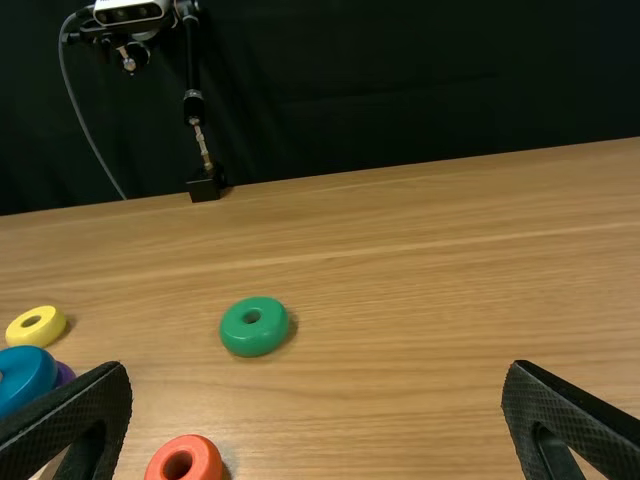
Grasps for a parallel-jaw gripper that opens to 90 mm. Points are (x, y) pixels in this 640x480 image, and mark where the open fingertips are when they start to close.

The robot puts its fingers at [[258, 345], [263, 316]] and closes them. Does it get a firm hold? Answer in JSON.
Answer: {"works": false, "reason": "too_narrow"}

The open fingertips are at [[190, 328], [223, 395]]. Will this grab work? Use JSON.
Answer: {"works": false, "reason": "misses"}

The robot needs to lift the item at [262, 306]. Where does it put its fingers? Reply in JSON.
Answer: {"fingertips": [[210, 347], [300, 316]]}

